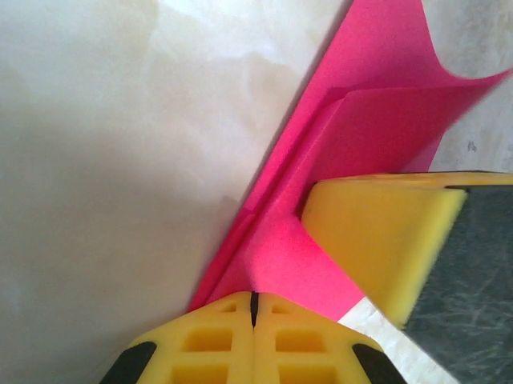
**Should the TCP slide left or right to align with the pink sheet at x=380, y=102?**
Right.

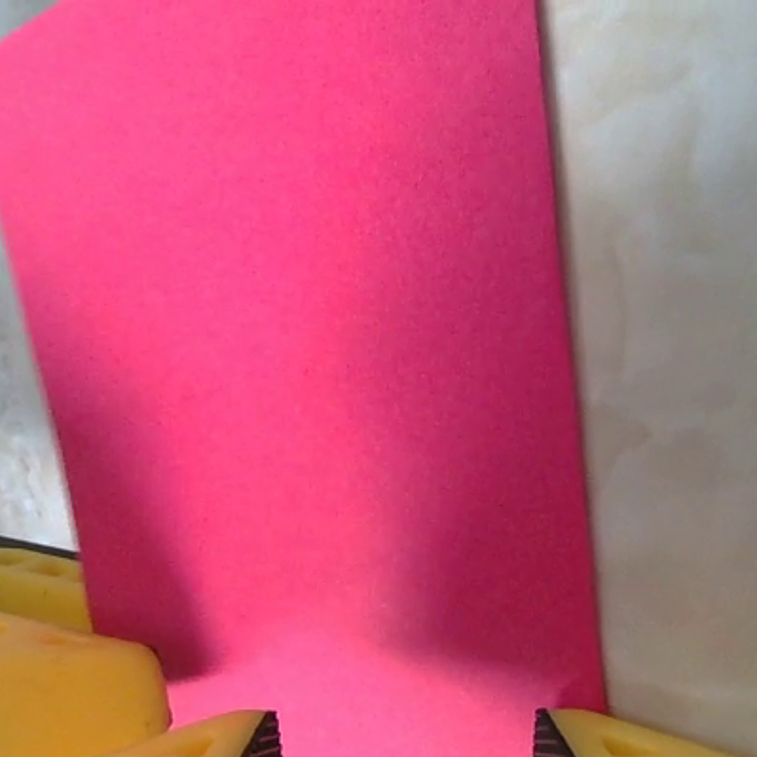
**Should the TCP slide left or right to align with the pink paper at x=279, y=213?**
Left.

